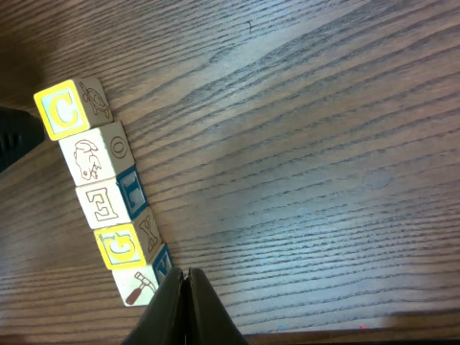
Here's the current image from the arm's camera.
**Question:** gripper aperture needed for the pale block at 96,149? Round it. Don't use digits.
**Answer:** Four centimetres

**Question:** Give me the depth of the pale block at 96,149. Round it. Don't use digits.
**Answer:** Eighteen centimetres

